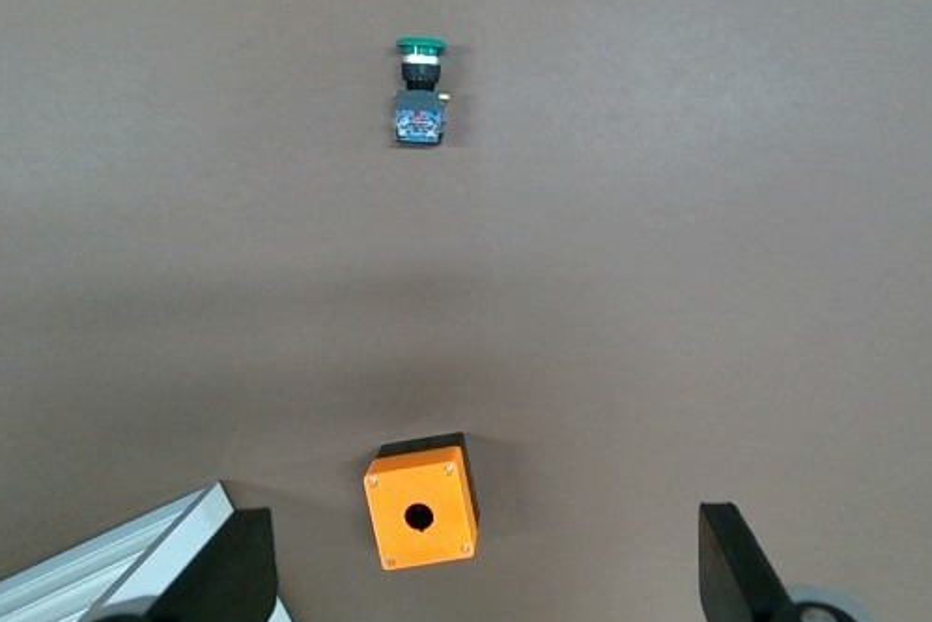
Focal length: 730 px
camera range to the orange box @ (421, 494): 21.6 inches
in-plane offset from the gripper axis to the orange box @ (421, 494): left 2.8 inches and down 6.5 inches
